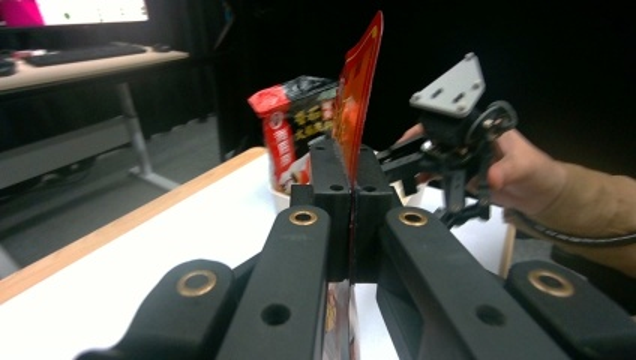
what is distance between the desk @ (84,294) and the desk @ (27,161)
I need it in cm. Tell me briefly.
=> About 150.7 cm.
